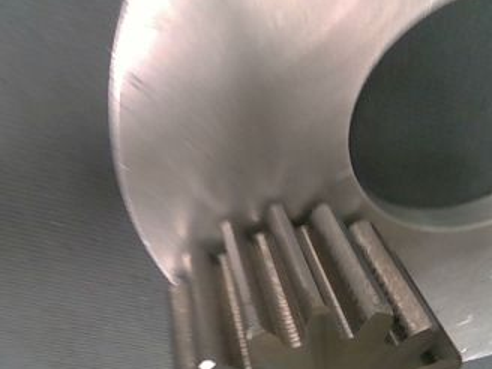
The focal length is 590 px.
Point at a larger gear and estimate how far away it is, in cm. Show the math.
Location: (315, 362)
Edges: (175, 360), (444, 335)
Size in the image = √((444 - 175)² + (360 - 335)²) = 270 px
Physical size ≈ 4.6 cm
Depth = focal length × physical size / size in the image = 590 × 4.6 / 270 = 10.1 cm
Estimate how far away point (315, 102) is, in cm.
10.6
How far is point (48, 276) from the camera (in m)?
0.131
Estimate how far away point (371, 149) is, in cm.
11.9
